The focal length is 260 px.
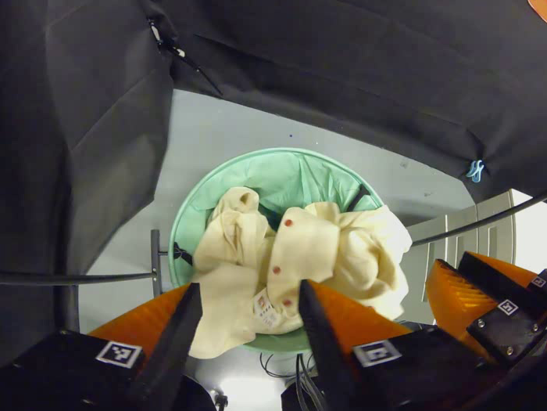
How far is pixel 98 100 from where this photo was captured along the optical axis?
509 millimetres

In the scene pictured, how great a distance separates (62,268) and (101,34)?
79.2 centimetres

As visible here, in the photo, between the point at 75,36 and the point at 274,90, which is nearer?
the point at 75,36

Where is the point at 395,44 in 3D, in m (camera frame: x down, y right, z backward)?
(-0.509, 0.376, -0.515)

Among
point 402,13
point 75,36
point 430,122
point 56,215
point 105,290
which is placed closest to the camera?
point 75,36

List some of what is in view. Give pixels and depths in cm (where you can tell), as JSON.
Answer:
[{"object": "short upright post", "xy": [155, 257], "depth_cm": 70.9}, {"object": "round green laundry hamper", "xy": [289, 171], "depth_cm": 50.6}, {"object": "thin black rail", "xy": [533, 201]}]

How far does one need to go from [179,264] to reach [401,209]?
967 mm

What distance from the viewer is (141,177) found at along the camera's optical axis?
742 millimetres

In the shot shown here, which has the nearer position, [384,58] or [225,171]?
[225,171]

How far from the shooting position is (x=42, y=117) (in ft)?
1.221

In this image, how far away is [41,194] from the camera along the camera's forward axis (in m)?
0.439

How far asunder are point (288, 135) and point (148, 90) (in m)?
0.555

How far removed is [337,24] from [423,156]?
82.4 centimetres

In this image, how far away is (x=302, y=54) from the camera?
63.8cm

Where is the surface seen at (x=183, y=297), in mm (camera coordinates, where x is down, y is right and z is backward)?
(61, -50, -129)

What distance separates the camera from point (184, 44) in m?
0.627

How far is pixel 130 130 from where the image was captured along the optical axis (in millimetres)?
662

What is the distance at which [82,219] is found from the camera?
0.617m
